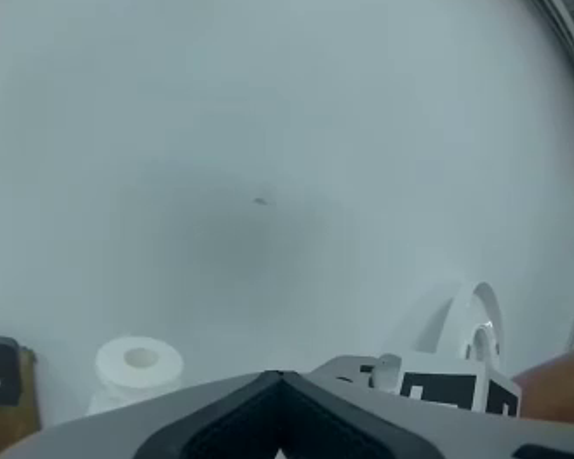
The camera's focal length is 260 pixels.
**Question:** For this image, determine the depth of pixel 258,447.
**Answer:** Approx. 8cm

**Question:** Is the distance from the camera to pixel 305,449 greater than the distance to pixel 374,70?
**Answer:** No

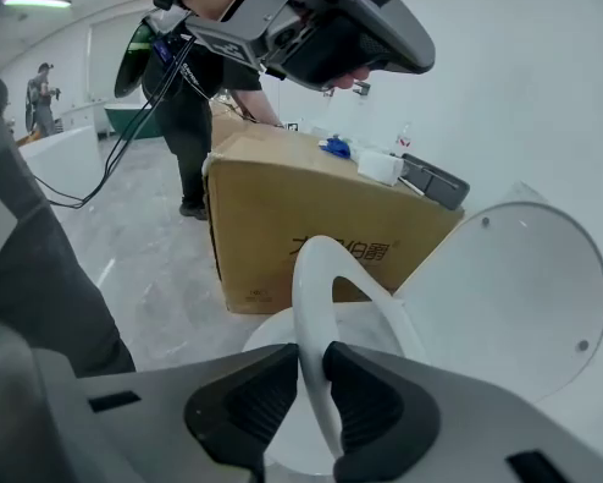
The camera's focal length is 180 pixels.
**Question:** For this image, determine the depth of pixel 233,182.
**Answer:** Approx. 40cm

**Question:** Is the distance from the camera to pixel 375,87 greater than the distance to pixel 459,344?
**Answer:** Yes

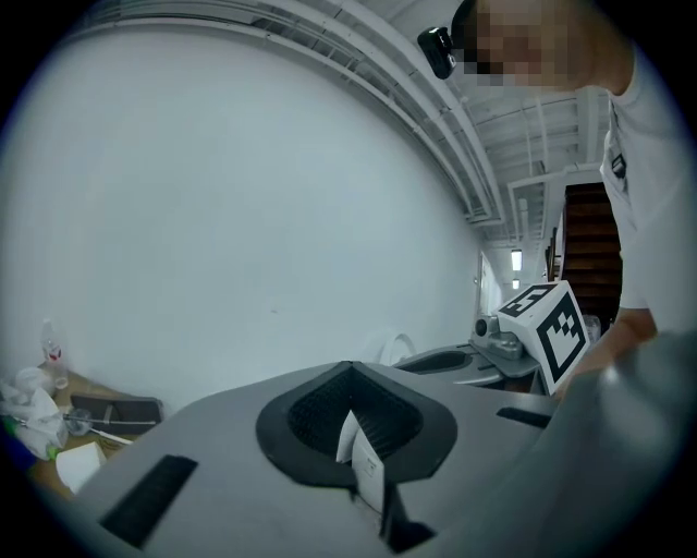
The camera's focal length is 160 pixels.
**Question:** For this image, determine the depth of pixel 365,193.
**Answer:** Approx. 83cm

**Question:** Is the distance from the camera to pixel 363,164 greater than the distance to pixel 438,225?
**Answer:** No

